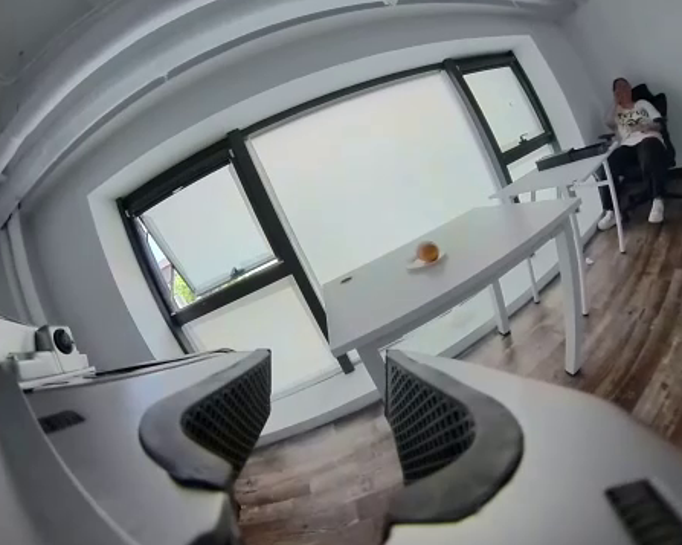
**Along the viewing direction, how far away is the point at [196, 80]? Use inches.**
~25.4 inches

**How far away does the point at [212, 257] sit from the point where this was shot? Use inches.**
~47.8 inches

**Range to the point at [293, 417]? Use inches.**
~52.3 inches

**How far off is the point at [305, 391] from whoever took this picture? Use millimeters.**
~1492 millimeters

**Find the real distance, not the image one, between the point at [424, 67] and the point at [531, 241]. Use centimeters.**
~141.6 centimeters

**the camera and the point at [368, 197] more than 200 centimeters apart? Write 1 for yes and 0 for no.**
0

